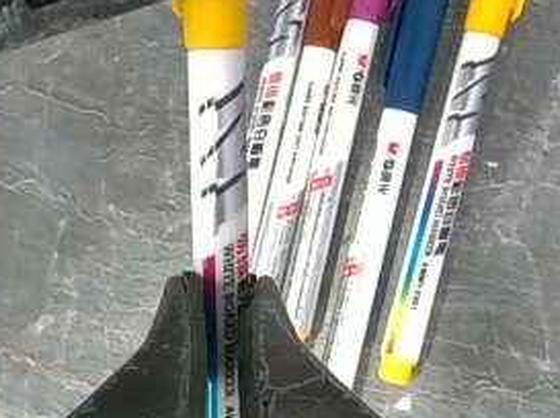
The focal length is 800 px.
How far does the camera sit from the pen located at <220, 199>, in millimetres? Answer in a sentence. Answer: The z-distance from the camera to the pen located at <220, 199> is 137 mm.
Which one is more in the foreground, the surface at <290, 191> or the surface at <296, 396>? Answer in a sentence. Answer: In this photo, of the surface at <290, 191> and the surface at <296, 396>, the one closer to the camera is the surface at <296, 396>.
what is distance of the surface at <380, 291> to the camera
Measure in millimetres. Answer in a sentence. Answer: The distance between the camera and the surface at <380, 291> comes out to 237 mm.
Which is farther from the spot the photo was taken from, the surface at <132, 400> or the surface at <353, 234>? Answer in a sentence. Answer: Of the surface at <132, 400> and the surface at <353, 234>, the one sitting further away is the surface at <353, 234>.
